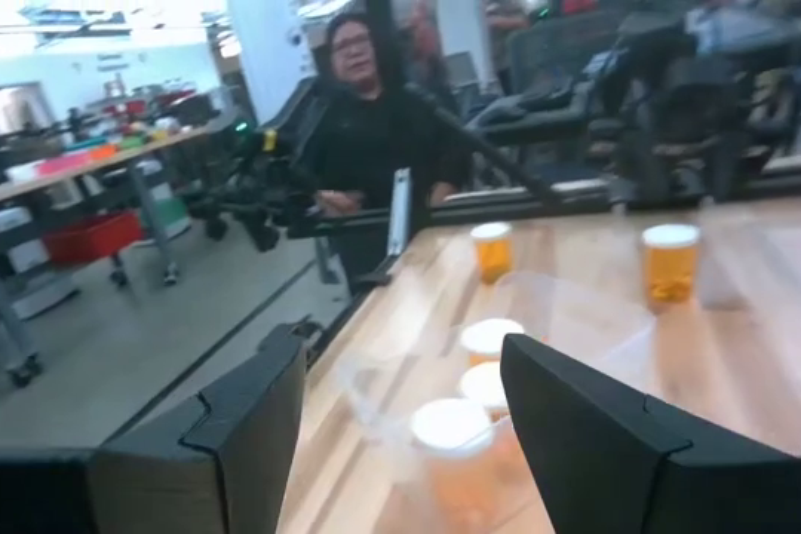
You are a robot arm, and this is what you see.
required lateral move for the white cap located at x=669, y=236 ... right
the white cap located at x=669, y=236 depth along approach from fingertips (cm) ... 34.2
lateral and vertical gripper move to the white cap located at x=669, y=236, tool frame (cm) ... right 28.3, down 7.3
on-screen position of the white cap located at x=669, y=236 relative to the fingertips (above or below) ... above
